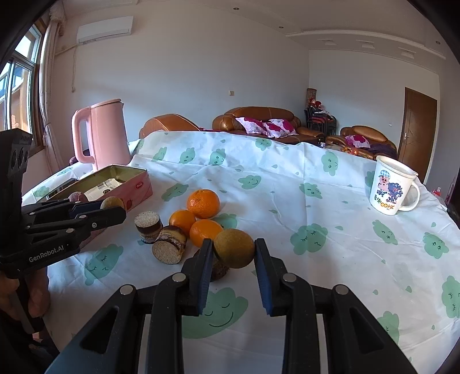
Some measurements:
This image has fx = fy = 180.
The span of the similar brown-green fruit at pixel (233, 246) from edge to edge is 2.5 cm.
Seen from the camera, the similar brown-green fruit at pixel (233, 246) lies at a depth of 10.5 cm.
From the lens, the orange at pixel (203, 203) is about 23.5 cm away.
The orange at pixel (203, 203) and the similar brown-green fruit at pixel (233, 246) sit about 13.8 cm from each other.
